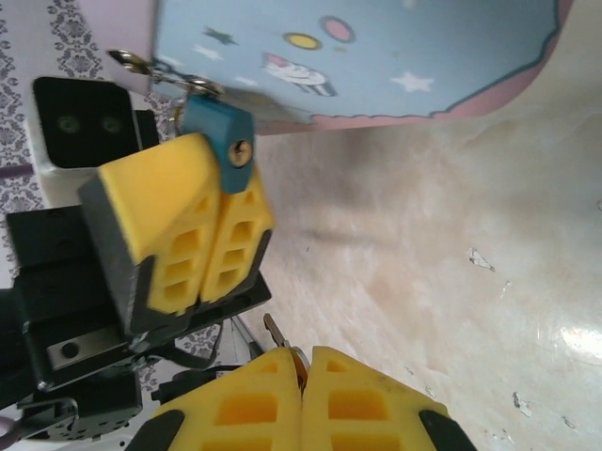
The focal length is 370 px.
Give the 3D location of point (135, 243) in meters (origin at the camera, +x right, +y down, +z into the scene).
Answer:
(-0.048, 0.004, 0.106)

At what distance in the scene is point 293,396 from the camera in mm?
68

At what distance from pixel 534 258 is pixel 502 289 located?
1.9 cm

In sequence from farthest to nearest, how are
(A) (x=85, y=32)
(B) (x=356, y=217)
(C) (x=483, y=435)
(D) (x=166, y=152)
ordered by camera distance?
1. (A) (x=85, y=32)
2. (B) (x=356, y=217)
3. (C) (x=483, y=435)
4. (D) (x=166, y=152)

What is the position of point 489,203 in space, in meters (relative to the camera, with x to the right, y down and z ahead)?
(0.068, -0.009, 0.133)

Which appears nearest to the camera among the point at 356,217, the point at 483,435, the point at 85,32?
the point at 483,435

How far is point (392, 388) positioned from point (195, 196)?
7.2 centimetres

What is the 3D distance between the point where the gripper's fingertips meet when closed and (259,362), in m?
0.016

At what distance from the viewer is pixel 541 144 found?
0.112 m

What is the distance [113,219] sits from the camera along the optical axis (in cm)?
11.3

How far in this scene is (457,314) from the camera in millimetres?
157

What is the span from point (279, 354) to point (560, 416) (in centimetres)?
10.1

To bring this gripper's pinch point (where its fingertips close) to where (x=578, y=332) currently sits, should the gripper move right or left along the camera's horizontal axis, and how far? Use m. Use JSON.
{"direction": "right", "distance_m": 0.083}

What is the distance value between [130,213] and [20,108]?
2.332 feet

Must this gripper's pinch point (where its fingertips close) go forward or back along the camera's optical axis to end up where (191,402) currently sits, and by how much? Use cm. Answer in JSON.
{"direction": "back", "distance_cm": 2.7}

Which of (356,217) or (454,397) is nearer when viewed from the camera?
(454,397)

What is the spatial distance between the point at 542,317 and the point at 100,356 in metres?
0.160

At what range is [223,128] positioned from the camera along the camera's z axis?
0.104 m

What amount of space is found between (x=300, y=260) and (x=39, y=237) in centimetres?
21.4

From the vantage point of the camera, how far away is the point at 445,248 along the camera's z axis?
0.158m

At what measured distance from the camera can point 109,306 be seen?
149 millimetres

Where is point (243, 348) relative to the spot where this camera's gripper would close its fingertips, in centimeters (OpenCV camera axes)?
(-10.8, 18.4, 58.8)

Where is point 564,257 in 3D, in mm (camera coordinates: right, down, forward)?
(80, 9, 110)

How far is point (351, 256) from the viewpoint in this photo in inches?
9.38

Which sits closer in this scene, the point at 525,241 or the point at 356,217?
the point at 525,241

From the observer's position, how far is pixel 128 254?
109mm
